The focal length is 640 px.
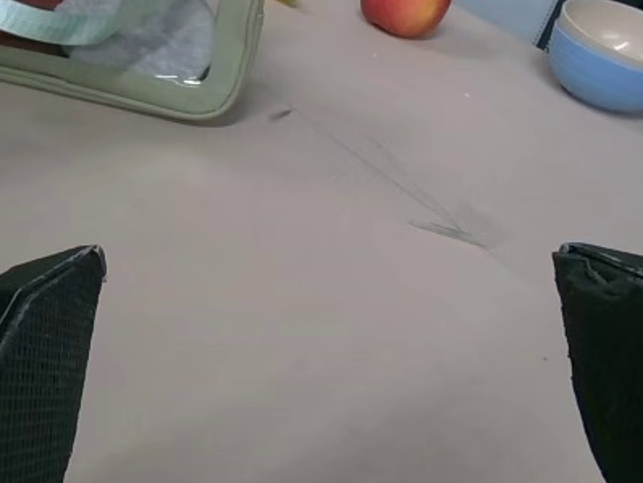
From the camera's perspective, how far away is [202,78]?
392 mm

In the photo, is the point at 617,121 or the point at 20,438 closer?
the point at 20,438

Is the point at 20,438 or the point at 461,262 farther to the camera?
the point at 461,262

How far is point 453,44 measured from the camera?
0.639 m

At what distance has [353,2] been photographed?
66.9 centimetres

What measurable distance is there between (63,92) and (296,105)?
16.2 centimetres

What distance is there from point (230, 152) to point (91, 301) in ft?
1.006

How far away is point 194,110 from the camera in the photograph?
399 mm

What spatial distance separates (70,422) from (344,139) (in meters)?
0.371

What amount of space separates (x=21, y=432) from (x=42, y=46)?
36.0 cm

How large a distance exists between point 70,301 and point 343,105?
1.341ft

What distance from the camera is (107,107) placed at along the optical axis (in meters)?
0.400

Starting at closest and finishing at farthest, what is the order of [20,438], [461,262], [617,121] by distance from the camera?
[20,438], [461,262], [617,121]

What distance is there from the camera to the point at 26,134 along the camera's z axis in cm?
35.6

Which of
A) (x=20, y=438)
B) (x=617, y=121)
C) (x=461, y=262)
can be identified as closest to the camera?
(x=20, y=438)

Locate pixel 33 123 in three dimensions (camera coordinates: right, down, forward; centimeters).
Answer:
(-17.3, -7.1, 36.6)

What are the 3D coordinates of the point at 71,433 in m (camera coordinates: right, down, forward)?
(-0.034, 0.026, 0.085)

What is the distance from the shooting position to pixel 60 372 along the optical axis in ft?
0.265

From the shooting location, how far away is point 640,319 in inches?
3.20

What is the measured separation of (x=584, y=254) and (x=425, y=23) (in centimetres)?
55.3

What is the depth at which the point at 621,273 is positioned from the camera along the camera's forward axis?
8.8cm

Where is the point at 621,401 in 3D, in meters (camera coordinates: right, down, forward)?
(0.038, 0.020, 0.086)
